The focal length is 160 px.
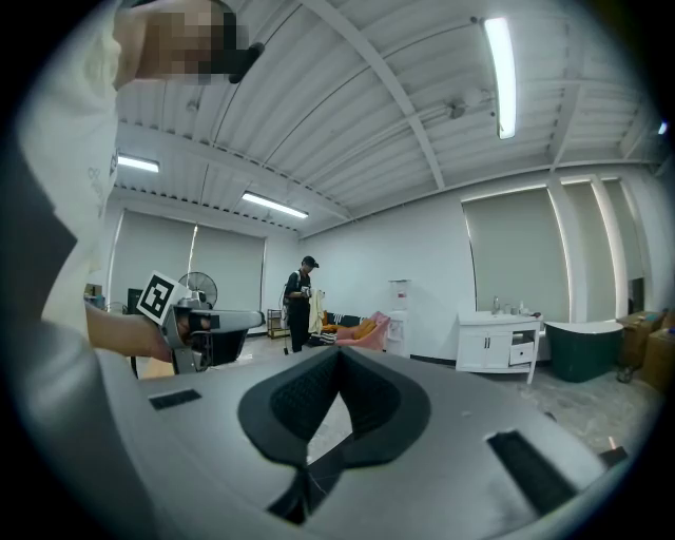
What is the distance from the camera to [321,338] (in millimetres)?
2761

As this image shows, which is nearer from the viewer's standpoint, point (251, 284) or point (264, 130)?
point (264, 130)

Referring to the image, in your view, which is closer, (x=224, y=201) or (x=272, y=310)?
(x=224, y=201)

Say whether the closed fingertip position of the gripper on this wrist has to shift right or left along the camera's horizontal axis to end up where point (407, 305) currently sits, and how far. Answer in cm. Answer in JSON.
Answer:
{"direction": "right", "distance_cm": 108.1}

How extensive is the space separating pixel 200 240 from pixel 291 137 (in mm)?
3083

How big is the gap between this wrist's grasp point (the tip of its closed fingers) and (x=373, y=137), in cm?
207.6

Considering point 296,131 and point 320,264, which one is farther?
point 320,264

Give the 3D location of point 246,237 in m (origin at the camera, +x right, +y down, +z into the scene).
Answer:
(-2.363, -0.723, 3.722)

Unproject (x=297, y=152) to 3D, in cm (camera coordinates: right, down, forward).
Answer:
(-51.7, -145.7, 175.3)

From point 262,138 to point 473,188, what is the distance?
3071 millimetres

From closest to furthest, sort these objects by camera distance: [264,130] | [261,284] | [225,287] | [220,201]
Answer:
[264,130] < [220,201] < [225,287] < [261,284]

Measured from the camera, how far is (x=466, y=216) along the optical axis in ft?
6.584

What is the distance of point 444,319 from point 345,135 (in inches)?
109.92

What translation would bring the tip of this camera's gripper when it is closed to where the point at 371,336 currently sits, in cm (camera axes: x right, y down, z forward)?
(40.1, 78.4, 165.0)

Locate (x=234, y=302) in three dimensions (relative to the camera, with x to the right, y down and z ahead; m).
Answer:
(-2.552, 0.894, 3.464)

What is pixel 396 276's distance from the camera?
2681mm

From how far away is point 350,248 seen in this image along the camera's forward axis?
3.435 meters

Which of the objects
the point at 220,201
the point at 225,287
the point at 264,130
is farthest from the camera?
the point at 225,287

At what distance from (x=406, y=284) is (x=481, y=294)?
3.693 feet

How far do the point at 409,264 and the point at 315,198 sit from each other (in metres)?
1.981

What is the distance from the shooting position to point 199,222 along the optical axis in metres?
2.809

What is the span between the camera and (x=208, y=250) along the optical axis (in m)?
3.051

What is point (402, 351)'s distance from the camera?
2.061 meters

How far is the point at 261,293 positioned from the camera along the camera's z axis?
395.8 centimetres

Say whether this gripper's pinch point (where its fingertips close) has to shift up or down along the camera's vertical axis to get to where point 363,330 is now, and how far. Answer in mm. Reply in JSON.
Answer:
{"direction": "down", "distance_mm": 858}

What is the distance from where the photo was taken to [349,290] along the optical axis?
332.0 cm

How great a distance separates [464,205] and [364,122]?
76.28 inches
